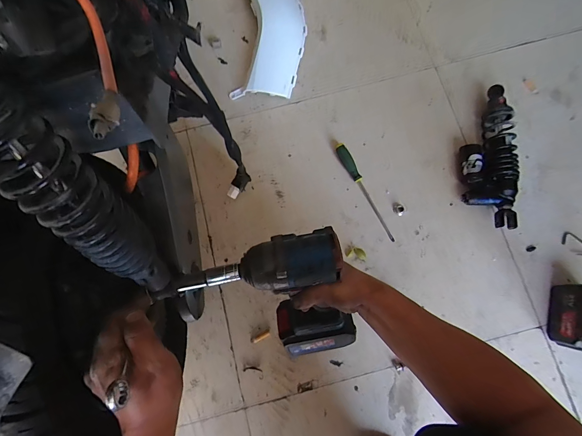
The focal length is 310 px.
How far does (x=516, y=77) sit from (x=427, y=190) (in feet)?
1.201

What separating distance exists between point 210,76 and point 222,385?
2.217ft

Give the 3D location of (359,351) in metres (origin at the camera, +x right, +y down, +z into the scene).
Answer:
(0.132, 0.258, 0.606)

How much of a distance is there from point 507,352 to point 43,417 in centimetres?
72.4

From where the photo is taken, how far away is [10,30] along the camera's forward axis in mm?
154

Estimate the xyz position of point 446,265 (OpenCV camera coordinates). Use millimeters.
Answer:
(318, 97, 640)

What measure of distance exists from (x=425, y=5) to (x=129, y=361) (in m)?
0.901

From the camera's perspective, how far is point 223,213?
2.205 feet

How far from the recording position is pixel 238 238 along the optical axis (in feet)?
2.165

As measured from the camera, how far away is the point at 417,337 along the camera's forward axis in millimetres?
386

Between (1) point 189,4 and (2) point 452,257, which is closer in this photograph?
(2) point 452,257

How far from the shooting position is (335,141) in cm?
68.6

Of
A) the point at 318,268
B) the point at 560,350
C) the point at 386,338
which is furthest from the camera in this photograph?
the point at 560,350

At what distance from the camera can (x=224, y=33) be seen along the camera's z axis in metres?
0.766

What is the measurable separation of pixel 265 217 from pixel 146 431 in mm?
444

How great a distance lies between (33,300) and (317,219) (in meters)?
0.488

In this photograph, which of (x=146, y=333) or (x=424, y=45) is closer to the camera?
(x=146, y=333)

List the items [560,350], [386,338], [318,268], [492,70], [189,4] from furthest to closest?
[189,4], [492,70], [560,350], [386,338], [318,268]

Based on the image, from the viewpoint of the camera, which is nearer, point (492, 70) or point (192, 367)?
point (192, 367)

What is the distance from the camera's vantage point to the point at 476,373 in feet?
1.183

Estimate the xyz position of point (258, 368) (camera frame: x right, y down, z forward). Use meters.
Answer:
(-0.063, 0.293, 0.608)

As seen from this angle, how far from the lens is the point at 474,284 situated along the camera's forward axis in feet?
2.078

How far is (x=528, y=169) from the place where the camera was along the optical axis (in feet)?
2.113
